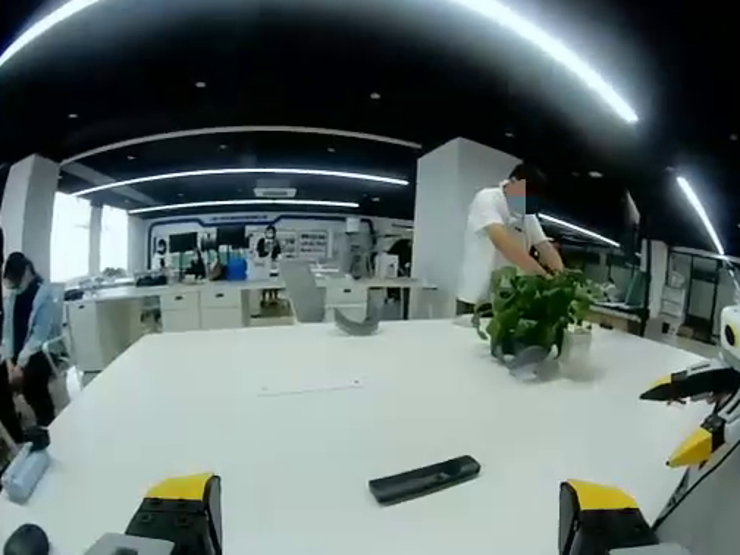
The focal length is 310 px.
Query: Is the separation between the surface at (228, 245) and the camera under 8.1 feet? Yes or no?
Result: No
Query: Is the separation between the surface at (309, 532) and the camera under 1.4 feet? Yes or no?
Result: Yes
Query: Is the separation between the surface at (166, 197) and the camera under 6 feet? Yes or no?
Result: No
Query: Is the separation between the surface at (169, 342) and the camera under 2 feet? Yes or no?
Result: No
Query: Is the separation between the surface at (419, 232) and the camera under 20 feet? Yes or no?
Result: Yes
